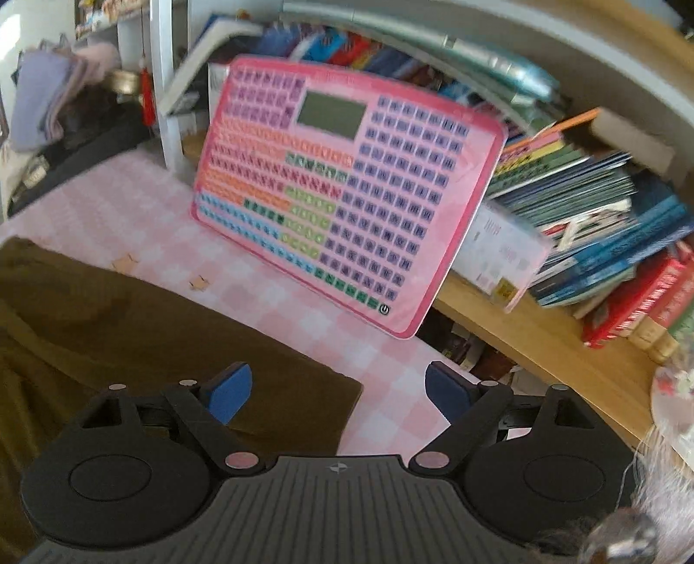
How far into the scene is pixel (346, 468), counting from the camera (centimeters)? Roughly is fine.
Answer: Depth: 6 centimeters.
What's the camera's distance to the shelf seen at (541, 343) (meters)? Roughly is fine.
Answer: 0.27 meters from the camera.
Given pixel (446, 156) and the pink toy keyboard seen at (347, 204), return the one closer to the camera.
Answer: Pixel (446, 156).
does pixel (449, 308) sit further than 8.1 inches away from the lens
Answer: Yes.
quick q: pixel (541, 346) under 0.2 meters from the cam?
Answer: No.
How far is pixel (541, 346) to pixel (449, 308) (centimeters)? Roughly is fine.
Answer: Somewhere around 10 centimeters.
